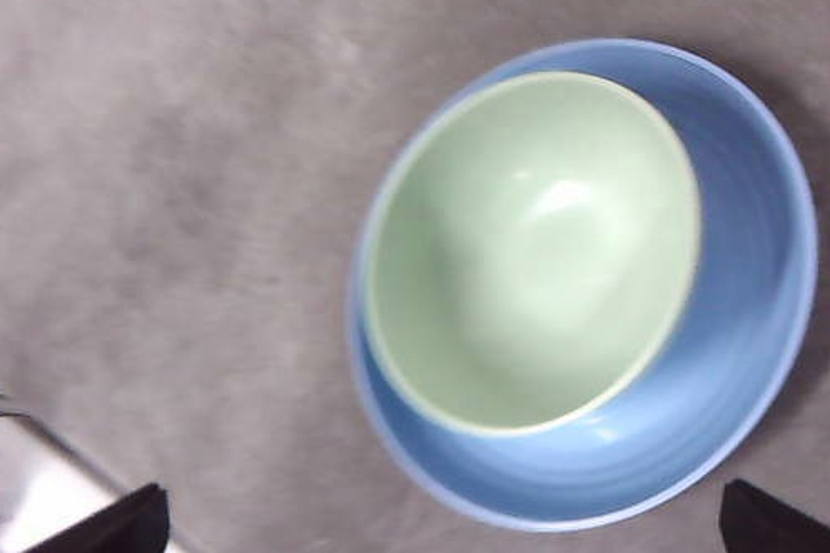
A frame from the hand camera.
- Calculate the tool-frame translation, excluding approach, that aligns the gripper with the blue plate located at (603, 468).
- 6.2 centimeters right, 8.9 centimeters down
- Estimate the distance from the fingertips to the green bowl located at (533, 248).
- approximately 22.2 centimeters
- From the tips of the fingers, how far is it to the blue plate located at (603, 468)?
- approximately 18.7 centimeters
